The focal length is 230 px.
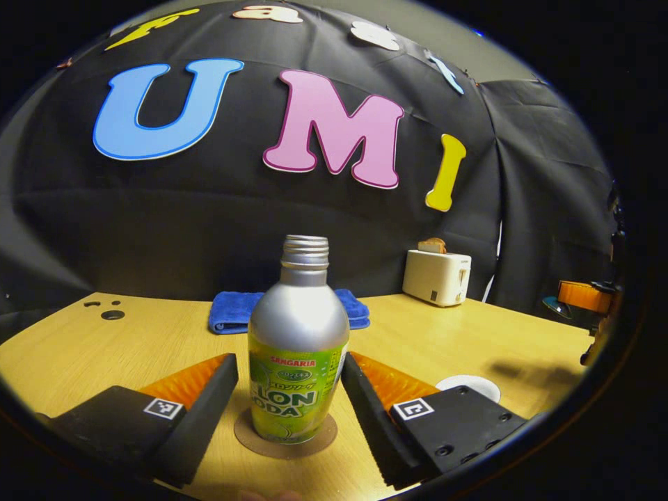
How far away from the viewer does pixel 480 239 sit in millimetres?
756

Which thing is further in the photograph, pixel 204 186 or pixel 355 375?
pixel 204 186

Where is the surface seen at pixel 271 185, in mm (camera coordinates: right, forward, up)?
(-123, 424, 152)

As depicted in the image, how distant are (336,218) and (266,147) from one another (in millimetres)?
240

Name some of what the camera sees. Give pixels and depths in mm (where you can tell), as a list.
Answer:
- bottle (298, 362): 101 mm
- coaster (288, 450)

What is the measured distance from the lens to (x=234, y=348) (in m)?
0.285

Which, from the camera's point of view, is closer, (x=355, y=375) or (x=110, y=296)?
(x=355, y=375)

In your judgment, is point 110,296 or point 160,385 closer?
point 160,385

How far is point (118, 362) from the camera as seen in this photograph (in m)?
0.153

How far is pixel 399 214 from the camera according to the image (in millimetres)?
594

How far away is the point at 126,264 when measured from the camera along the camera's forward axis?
328mm

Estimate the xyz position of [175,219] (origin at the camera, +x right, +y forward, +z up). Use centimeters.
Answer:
(-31.2, 35.9, 7.4)

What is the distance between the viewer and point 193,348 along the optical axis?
25.5 centimetres

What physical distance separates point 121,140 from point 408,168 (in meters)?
0.732

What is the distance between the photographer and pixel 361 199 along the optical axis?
0.531 metres

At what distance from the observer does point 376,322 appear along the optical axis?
477mm

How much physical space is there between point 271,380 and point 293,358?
26 millimetres

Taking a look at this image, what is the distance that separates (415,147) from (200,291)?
0.717m
